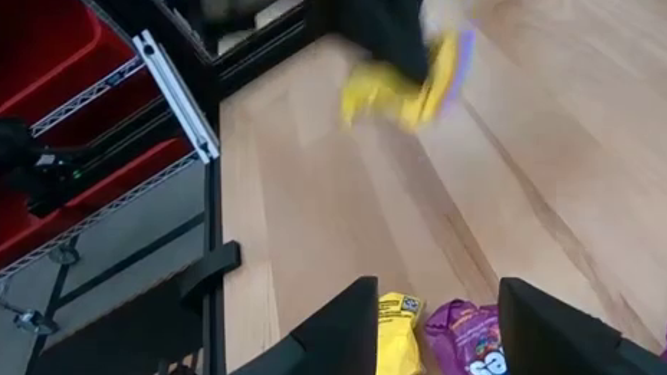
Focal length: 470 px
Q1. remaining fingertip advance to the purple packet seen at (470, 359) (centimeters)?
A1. 9.1 cm.

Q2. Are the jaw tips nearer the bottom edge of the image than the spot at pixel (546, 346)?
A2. No.

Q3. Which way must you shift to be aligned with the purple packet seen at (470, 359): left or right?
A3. Right.

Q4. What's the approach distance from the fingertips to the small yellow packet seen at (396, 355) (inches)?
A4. 3.6 in.

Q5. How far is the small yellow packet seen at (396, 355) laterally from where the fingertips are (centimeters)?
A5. 1.1 cm left.

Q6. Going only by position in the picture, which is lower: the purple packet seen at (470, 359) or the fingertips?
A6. The purple packet seen at (470, 359).

